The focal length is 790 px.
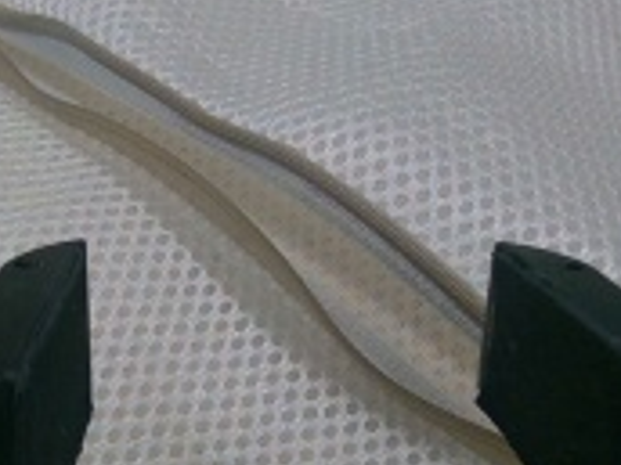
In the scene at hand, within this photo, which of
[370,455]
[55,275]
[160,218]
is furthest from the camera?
[160,218]

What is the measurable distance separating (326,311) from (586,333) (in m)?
0.083

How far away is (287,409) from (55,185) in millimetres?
73

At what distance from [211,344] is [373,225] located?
41 mm

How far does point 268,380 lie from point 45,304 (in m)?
0.081

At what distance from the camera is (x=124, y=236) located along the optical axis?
0.554ft

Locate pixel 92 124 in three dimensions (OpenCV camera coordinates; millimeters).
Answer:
(-52, -26, 182)

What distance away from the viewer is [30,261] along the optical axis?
9.1 centimetres

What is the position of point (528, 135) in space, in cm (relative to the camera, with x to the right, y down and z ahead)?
(4.5, -2.0, 17.1)

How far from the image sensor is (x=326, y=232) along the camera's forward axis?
0.157 m

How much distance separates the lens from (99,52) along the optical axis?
0.570 feet

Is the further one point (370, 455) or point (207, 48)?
point (207, 48)

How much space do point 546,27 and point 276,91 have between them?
0.072 metres

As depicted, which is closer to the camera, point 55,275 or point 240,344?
point 55,275

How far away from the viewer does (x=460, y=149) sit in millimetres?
163

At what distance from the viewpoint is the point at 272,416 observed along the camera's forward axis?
0.152 m

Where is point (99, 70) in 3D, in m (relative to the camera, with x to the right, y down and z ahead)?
(-0.049, -0.037, 0.176)

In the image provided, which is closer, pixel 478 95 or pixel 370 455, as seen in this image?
pixel 370 455

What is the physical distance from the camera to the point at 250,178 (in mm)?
161

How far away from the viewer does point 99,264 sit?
0.538 ft

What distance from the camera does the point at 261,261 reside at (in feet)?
0.552

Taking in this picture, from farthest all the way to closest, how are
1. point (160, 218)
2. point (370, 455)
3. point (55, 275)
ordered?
point (160, 218) > point (370, 455) > point (55, 275)

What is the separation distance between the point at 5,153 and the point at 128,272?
4.5 centimetres
